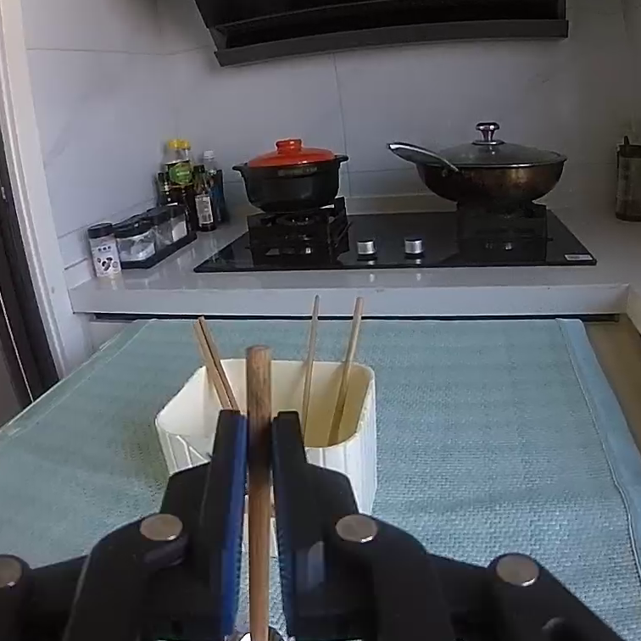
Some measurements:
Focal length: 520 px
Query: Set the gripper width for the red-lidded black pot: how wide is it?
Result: Approx. 20.3 centimetres.
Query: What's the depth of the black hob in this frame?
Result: Approx. 106.5 centimetres.
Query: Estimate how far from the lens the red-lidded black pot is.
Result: Approx. 105.2 centimetres.
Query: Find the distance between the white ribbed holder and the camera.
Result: Approx. 42.8 centimetres.
